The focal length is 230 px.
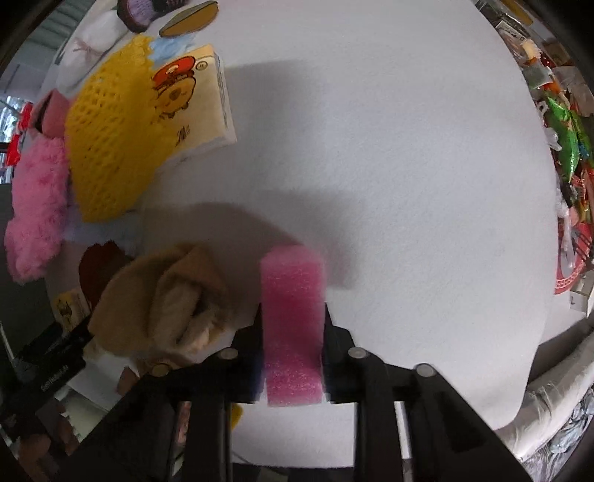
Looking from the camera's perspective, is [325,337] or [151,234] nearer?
[325,337]

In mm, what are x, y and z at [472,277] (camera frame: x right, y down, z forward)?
(103, 14, 99)

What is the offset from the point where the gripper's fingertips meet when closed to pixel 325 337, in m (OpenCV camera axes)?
(0.012, -0.003, -0.043)

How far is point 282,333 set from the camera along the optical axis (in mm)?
82

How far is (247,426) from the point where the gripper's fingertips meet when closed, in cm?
10.1

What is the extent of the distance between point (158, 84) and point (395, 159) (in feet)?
0.402

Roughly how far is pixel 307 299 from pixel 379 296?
0.150ft

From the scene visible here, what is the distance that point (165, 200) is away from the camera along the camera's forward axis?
0.367 feet

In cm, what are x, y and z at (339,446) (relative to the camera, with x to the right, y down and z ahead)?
(3.8, 15.5, 13.0)

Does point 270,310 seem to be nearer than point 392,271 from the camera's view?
Yes

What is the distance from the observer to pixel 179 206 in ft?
0.365

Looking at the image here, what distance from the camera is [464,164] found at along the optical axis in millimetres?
90

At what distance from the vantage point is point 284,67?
0.303 ft

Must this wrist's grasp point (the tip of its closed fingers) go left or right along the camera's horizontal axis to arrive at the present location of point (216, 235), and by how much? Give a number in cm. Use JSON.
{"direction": "left", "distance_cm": 3.9}

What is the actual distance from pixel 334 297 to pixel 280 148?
0.077m

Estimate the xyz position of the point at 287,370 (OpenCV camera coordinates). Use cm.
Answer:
(-0.2, 4.7, 8.2)

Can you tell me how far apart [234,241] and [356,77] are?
107mm

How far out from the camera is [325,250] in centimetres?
10.7

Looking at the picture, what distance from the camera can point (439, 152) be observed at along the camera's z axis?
91 millimetres

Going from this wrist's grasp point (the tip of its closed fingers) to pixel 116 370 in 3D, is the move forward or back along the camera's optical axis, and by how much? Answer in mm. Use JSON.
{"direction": "forward", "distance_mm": 27}

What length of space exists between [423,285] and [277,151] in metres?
0.100

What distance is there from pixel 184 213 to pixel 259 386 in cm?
9.2

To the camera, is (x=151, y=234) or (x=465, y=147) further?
(x=151, y=234)

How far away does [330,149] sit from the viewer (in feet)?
0.323

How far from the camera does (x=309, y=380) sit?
0.271ft
